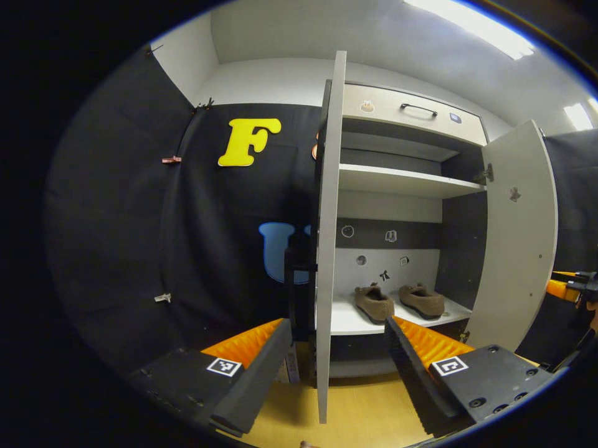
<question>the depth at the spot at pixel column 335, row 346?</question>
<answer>roughly 24.9 in</answer>
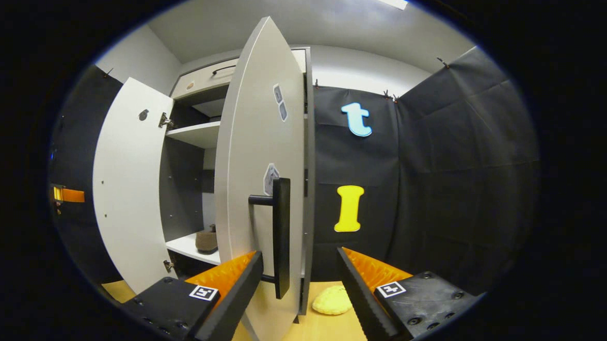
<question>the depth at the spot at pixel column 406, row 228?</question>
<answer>roughly 33.5 in</answer>
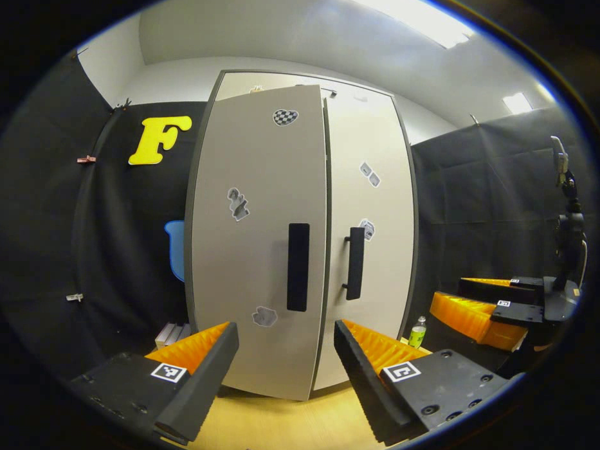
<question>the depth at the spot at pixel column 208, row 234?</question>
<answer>roughly 14.7 in</answer>
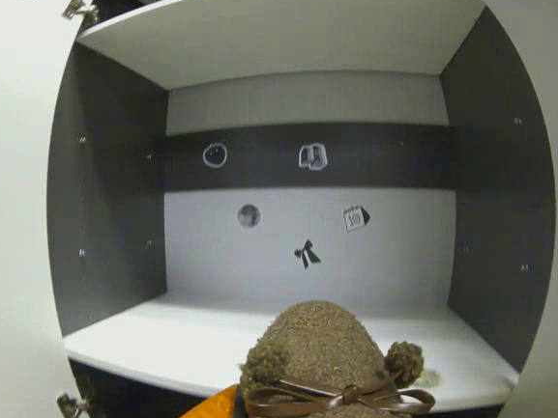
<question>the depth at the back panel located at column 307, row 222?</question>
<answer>roughly 18.5 in</answer>
